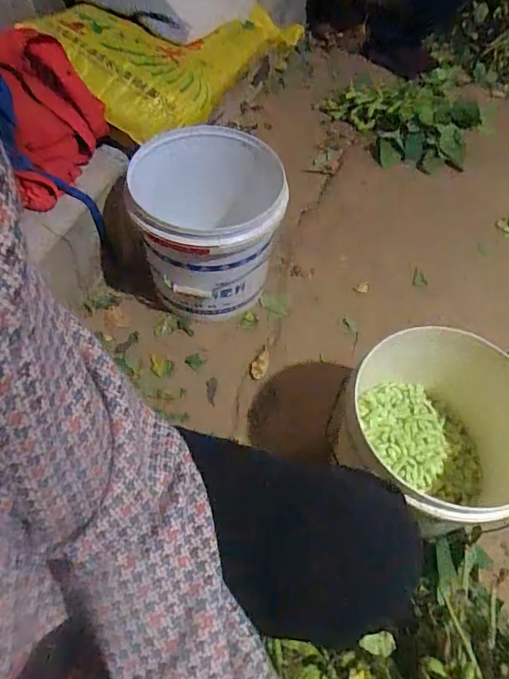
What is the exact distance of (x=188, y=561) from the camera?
12.85 inches

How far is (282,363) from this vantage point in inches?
35.10

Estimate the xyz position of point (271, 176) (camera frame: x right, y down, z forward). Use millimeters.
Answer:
(31, -293, 865)

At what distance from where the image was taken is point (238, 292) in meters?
0.85

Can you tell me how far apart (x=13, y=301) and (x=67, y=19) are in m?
0.87

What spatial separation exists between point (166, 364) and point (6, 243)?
69.7 cm

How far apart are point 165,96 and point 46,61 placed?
192mm

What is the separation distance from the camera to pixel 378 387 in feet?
2.42

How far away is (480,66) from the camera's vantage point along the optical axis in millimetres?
1383

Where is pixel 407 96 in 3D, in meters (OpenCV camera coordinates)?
(0.382, -0.605, 1.201)

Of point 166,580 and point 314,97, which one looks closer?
point 166,580

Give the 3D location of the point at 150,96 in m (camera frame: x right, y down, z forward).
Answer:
(-0.178, -0.416, 0.827)

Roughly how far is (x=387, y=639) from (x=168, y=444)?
31.4 cm

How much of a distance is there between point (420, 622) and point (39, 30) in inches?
40.19

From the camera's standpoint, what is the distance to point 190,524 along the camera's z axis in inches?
13.26

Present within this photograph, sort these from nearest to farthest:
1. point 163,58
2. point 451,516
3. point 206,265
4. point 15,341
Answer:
point 15,341 < point 451,516 < point 206,265 < point 163,58

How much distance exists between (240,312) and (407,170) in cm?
61.3

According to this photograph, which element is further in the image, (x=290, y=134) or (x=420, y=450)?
(x=290, y=134)

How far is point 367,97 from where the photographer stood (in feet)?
4.00

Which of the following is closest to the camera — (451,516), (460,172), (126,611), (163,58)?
(126,611)

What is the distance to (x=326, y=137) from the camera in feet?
4.02

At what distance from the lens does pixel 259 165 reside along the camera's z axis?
2.798ft

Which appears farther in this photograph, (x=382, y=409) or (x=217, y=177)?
(x=217, y=177)
